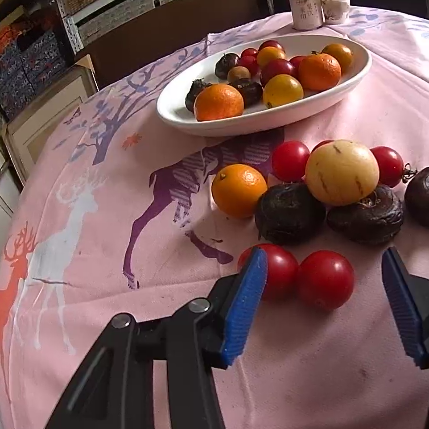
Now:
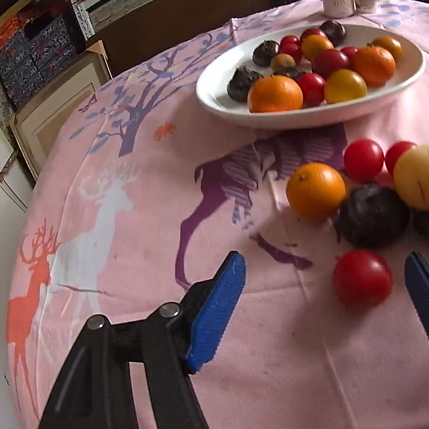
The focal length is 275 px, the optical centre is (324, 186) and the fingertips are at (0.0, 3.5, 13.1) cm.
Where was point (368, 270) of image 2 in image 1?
[274, 264]
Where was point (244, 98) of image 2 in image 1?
[192, 108]
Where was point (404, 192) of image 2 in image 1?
[312, 187]
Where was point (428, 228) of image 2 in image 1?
[336, 223]
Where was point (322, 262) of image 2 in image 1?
[241, 256]
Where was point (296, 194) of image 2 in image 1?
[217, 192]
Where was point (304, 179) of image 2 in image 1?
[224, 178]
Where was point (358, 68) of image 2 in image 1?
[303, 75]
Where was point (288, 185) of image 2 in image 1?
[212, 184]
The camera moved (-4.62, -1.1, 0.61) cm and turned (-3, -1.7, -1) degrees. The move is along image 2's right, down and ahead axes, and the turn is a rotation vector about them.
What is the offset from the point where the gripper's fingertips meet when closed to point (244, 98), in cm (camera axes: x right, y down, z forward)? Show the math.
Match in image 1: (192, 108)
Lens distortion: too large to triangulate
Depth by eye ≈ 26.9 cm
Right of the camera ≈ -8.3 cm
Down from the camera ≈ -9.2 cm
From the fingertips = (right, down, depth) - fingertips = (-8.3, -9.2, 26.9) - (0.0, 3.5, 13.1) = (-8.3, -12.7, 13.8) cm
Between the fingers? no
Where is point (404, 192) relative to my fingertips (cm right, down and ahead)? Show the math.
Match in image 1: (312, 187)
Lens distortion: small
Corrected for the turn = (312, 187) rotated by (3, 1.7, 1) degrees = (320, 172)
Shift in x = 320 - 404 = -84 px
Pixels from centre = 320 - 324 = -4 px
Depth = (focal length * move right - pixels from centre * move ahead) / shift = (275 * (-4.62) - (-4) * 0.61) / (-84) = (-1270.5 - (-2.44)) / (-84) = -1268.06 / (-84) = 15.1 cm
Right of the camera = (x - centre x) * depth / focal length = (404 - 324) * 15.1 / 275 = 4.4 cm
Down from the camera = (y - centre y) * depth / focal length = (192 - 186) * 15.1 / 275 = 0.3 cm
From the fingertips = (right, down, depth) - fingertips = (4.4, 0.3, 15.1) - (0.0, 3.5, 13.1) = (4.4, -3.2, 2.0) cm
Between the fingers? no
